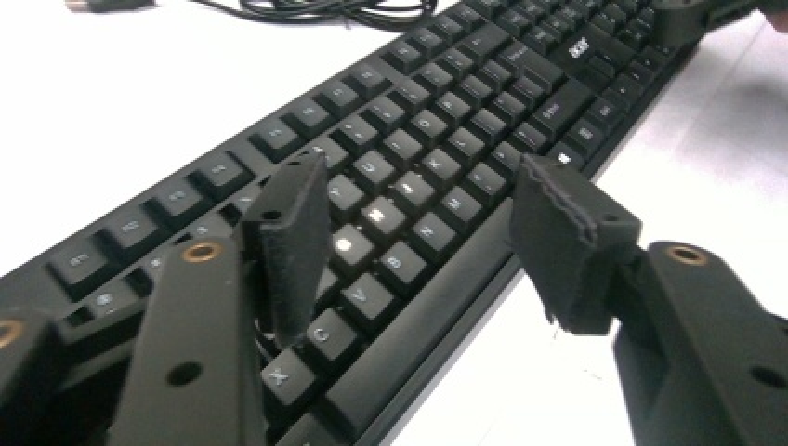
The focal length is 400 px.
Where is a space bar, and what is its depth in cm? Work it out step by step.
Position in the image: (359, 394)
Endpoints: (412, 301), (445, 332)
Apparent size = sqrt((445 - 412)**2 + (332 - 301)**2) = 45 px
Real size ~ 1.6 cm
Distance = focal length * real size / apparent size = 400 * 1.6 / 45 = 14.2 cm
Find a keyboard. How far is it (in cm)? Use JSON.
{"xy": [532, 77], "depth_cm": 22.2}
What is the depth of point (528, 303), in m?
0.17
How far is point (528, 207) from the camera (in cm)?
10.6
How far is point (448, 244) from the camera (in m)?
0.16
